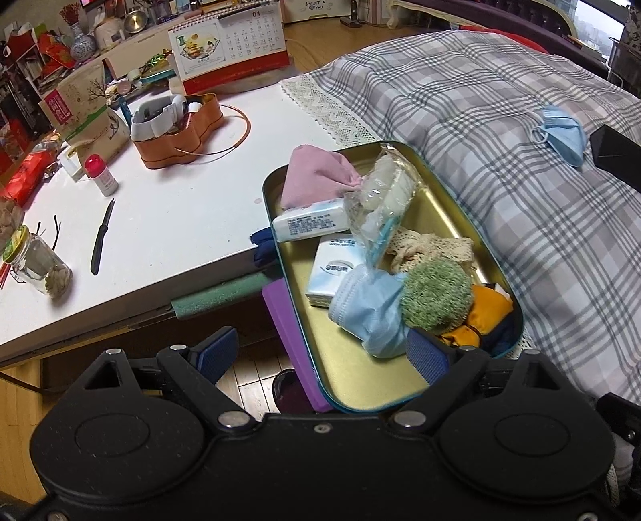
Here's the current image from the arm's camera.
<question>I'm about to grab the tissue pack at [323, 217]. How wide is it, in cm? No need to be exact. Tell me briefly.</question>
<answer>For the tissue pack at [323, 217], the width is 3cm.</answer>
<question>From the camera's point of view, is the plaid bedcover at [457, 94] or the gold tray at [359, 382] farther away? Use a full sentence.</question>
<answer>In terms of distance to the camera, between the gold tray at [359, 382] and the plaid bedcover at [457, 94] the larger belongs to the plaid bedcover.</answer>
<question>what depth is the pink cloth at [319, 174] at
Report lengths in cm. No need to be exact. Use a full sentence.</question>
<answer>Measured from the camera, the pink cloth at [319, 174] is 31cm away.</answer>
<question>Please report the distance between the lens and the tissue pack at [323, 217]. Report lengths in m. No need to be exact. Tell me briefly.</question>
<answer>The tissue pack at [323, 217] sits 0.28m from the camera.</answer>
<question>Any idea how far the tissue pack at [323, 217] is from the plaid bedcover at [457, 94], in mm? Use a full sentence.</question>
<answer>The actual distance between the tissue pack at [323, 217] and the plaid bedcover at [457, 94] is close to 281mm.</answer>
